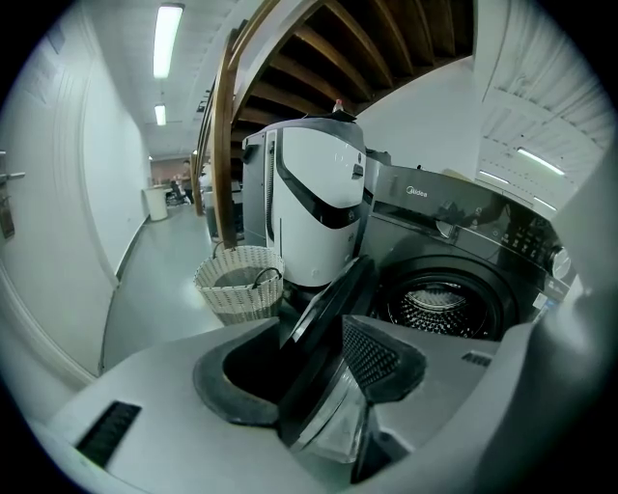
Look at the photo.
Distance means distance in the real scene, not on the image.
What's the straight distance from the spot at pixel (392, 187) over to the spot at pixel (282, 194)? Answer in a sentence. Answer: The segment joining the spot at pixel (392, 187) and the spot at pixel (282, 194) has a length of 0.473 meters.
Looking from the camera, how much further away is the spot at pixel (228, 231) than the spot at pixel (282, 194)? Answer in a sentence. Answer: Along the optical axis, the spot at pixel (228, 231) is offset behind the spot at pixel (282, 194) by 0.694 meters.
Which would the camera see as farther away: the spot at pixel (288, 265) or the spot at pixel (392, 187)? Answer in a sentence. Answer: Depth comparison of the spot at pixel (288, 265) and the spot at pixel (392, 187): the farther is the spot at pixel (288, 265).
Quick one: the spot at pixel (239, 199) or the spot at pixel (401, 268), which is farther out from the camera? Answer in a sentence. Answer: Out of the spot at pixel (401, 268) and the spot at pixel (239, 199), the one further from the camera is the spot at pixel (239, 199).
